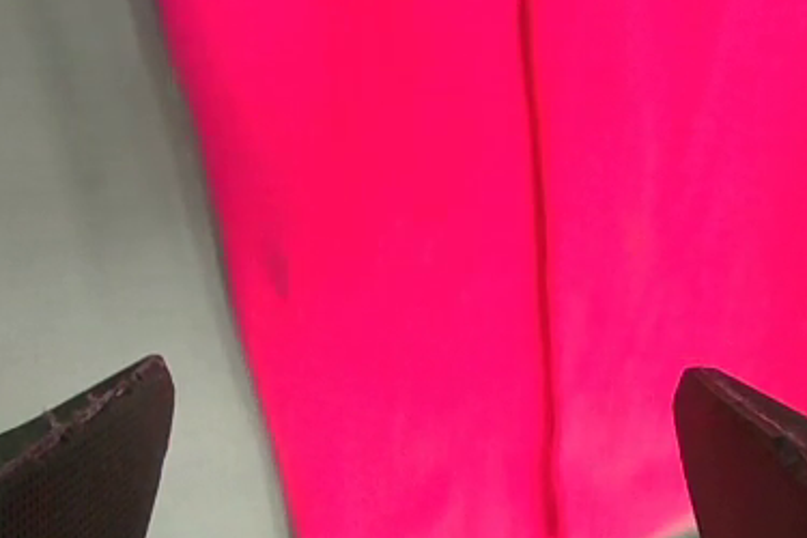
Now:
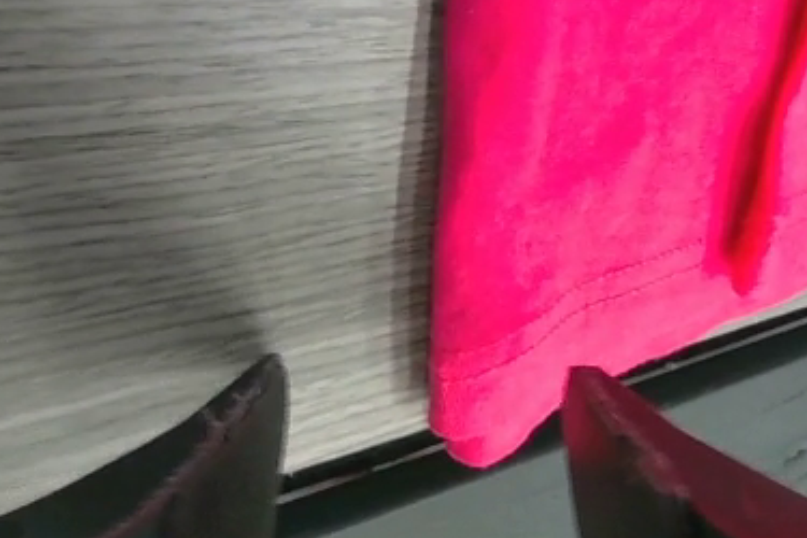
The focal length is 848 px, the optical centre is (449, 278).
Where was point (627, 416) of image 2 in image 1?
on the gripper
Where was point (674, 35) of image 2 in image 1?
[452, 438]
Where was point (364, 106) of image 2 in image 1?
[238, 528]
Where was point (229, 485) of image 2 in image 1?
on the gripper
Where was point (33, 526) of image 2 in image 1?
on the gripper
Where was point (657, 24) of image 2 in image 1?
[435, 437]
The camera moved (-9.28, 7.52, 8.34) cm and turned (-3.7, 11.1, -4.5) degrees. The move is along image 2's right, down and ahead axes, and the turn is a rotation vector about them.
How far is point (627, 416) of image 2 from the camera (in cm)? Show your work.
Match in image 1: it moves with the camera, so can't triangulate
Depth by eye ≈ 11.6 cm
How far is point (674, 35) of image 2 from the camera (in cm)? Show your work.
Match in image 1: (452, 438)
Lens distortion: small
Without the rotation = (452, 438) rotated by (3.7, -11.1, 4.5) degrees = (276, 378)
Parallax in x = 276 - 674 = -398 px
Pixels from centre = 276 - 449 = -173 px
Depth = (focal length · move right - pixels from centre · move ahead) / parallax = (848 · (-9.28) - (-173) · 8.34) / (-398) = (-7869.44 - (-1442.82)) / (-398) = -6426.62 / (-398) = 16.1 cm
